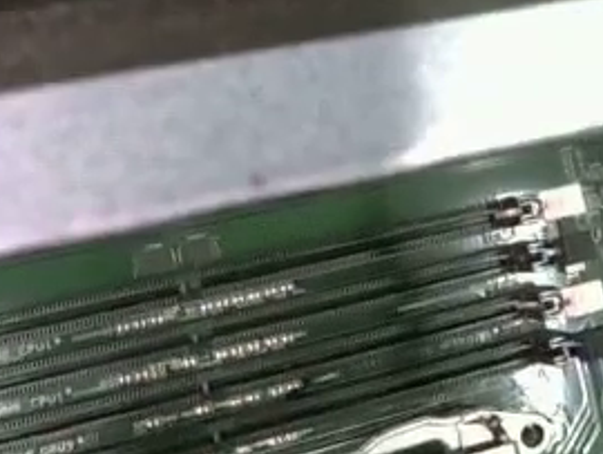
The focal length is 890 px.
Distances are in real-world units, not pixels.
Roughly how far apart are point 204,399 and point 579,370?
0.084 m

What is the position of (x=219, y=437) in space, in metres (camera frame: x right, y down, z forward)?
(-0.016, 0.043, 0.185)

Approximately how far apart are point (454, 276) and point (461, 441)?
36 mm

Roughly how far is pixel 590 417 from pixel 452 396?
0.034 m

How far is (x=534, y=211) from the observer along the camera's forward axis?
0.610 feet

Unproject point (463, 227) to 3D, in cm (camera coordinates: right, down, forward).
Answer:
(3.6, 0.0, 19.3)

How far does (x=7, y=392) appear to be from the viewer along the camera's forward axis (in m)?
0.179

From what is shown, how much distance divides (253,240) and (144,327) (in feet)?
0.092

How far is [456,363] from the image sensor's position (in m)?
0.192

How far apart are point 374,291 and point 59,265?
6.4 centimetres

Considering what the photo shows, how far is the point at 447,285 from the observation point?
19.2cm

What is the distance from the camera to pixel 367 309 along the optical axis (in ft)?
0.622

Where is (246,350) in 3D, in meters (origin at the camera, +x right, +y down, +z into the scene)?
(-0.011, 0.025, 0.186)

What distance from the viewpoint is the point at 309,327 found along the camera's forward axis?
18.8 cm

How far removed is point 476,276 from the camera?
0.192 meters

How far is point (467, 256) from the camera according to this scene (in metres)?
0.192

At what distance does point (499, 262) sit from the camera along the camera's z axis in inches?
7.58
